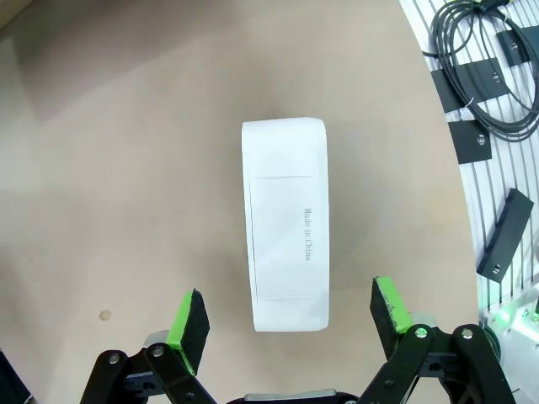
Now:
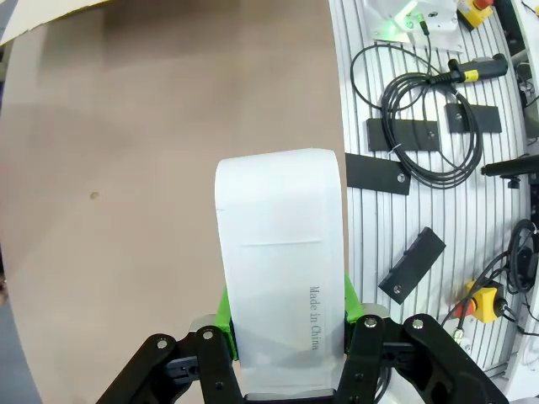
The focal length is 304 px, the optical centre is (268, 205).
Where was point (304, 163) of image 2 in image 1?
moved
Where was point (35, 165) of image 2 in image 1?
[13, 287]
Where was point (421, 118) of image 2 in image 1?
[480, 57]
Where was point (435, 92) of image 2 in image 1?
[482, 20]
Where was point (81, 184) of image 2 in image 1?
[80, 302]
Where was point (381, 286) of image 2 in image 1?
[478, 271]
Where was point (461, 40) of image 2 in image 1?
out of view
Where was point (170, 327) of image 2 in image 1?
out of view
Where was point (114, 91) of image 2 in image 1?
[67, 152]
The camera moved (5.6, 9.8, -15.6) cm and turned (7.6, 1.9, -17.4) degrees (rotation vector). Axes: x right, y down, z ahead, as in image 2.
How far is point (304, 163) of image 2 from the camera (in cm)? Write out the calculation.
Same point in image 1: it moved, so can't triangulate
Depth ≈ 10.6 cm
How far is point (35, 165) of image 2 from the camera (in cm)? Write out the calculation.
Same point in image 1: (13, 287)
Lens distortion: too large to triangulate
Depth ≈ 39.2 cm
